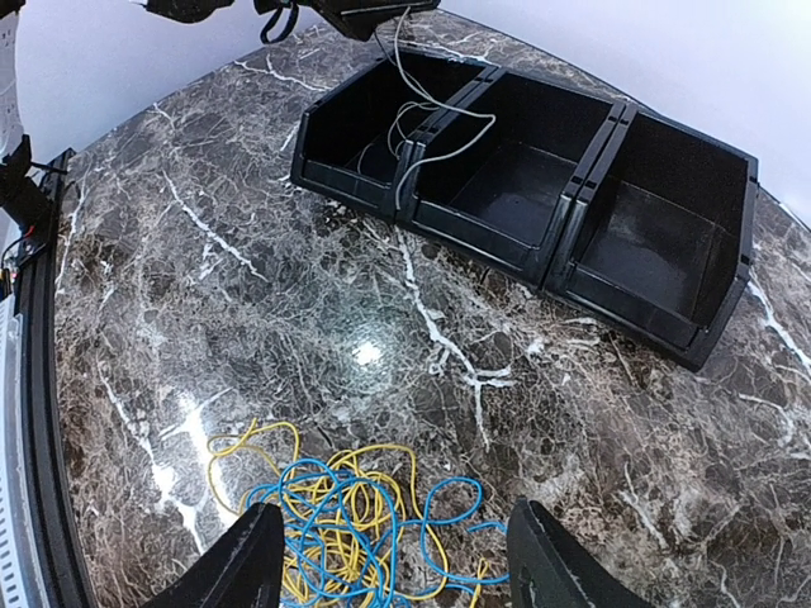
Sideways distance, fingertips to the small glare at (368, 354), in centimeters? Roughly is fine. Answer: With respect to the gripper tips, the lateral displacement of the small glare at (368, 354) is 2 cm left.
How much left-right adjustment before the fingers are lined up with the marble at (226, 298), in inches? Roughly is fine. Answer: Lining my fingers up with the marble at (226, 298) takes a sideways move of 6 in left.
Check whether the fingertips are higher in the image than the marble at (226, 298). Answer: No.
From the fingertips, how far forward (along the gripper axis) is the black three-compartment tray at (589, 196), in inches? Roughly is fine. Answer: The black three-compartment tray at (589, 196) lies ahead of the gripper tips, along the gripper axis, by 7 in.
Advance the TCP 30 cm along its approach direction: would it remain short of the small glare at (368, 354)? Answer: No.
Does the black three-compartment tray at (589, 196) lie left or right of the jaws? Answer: With the gripper as reference, the black three-compartment tray at (589, 196) sits to the right.
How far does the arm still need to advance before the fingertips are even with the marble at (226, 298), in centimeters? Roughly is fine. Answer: Depth-wise, along the approach, the marble at (226, 298) lies in front of the fingers by 26 cm.
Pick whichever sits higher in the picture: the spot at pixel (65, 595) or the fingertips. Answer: The fingertips are higher in the picture.
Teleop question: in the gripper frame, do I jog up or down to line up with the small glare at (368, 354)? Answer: In the gripper's own frame, the vertical direction toward the small glare at (368, 354) is down.
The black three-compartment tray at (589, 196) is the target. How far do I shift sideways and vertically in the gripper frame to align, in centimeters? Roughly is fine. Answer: In the tool frame, pointing the fingers straight at the black three-compartment tray at (589, 196) calls for a shift of 12 cm right and 4 cm up.
